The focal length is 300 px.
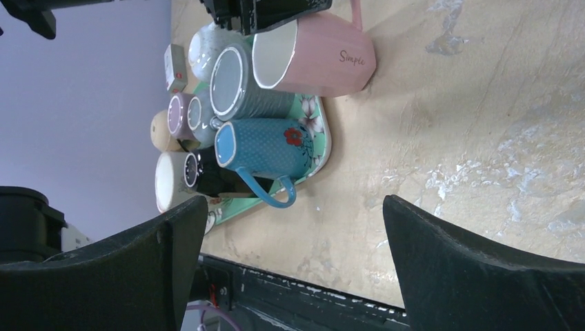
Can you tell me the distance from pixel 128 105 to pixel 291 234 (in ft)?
2.097

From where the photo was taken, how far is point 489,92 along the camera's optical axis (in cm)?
24.1

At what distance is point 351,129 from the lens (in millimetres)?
348

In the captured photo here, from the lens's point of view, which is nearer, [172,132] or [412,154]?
[412,154]

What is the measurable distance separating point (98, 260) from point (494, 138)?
0.268 meters

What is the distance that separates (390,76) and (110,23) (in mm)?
823

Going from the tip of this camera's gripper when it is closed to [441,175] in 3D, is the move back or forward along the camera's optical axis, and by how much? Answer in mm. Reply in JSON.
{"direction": "forward", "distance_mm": 118}

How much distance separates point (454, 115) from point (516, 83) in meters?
0.049

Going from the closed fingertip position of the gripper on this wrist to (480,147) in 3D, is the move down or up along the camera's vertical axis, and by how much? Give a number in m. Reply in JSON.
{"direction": "up", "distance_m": 0.034}

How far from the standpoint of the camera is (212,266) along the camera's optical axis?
58.9cm

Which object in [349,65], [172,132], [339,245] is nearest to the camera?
[349,65]

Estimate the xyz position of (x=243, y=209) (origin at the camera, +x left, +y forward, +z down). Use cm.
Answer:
(9.0, 50.0, 6.6)

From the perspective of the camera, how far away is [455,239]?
3.49 inches

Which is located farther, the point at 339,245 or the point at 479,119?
the point at 339,245

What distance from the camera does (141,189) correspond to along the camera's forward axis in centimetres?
79.8

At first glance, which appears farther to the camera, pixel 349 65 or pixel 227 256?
pixel 227 256

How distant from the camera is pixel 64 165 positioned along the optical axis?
697mm

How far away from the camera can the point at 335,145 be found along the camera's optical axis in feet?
1.203

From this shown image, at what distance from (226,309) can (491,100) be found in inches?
20.24

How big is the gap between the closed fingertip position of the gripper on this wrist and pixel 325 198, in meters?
0.231

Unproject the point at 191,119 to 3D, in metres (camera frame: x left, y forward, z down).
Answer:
(0.171, 0.478, -0.081)

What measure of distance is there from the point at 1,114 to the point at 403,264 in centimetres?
86.9

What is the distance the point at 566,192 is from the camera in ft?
0.668

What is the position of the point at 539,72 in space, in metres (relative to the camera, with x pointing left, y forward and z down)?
(-0.177, 0.216, -0.072)

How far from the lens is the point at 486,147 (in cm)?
24.1

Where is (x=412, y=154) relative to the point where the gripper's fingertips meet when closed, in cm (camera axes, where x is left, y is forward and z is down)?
(-11.3, 14.0, -3.0)

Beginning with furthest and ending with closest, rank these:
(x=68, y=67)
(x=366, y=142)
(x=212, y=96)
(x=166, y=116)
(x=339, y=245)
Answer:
1. (x=68, y=67)
2. (x=166, y=116)
3. (x=212, y=96)
4. (x=339, y=245)
5. (x=366, y=142)
